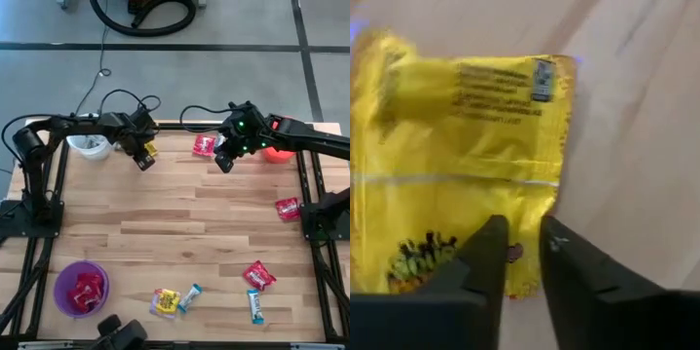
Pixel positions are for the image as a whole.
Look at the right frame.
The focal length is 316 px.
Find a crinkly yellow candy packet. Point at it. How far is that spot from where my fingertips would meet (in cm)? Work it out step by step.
Where the fingertips would meet: pixel (525, 232), depth ≈ 11.0 cm
Crinkly yellow candy packet: pixel (447, 160), depth ≈ 9.4 cm
Forward = object depth - fingertip depth = 9.4 - 11.0 = -1.6 cm
Right of the fingertips ≈ -2.4 cm
Down from the fingertips ≈ -2.4 cm
Straight-line distance = √(forward² + right² + down²) = √((-1.6)² + (-2.4)² + (-2.4)²) = 3.8 cm
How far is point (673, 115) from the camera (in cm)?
11.2
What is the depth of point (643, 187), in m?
0.11
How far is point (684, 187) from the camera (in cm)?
11.5
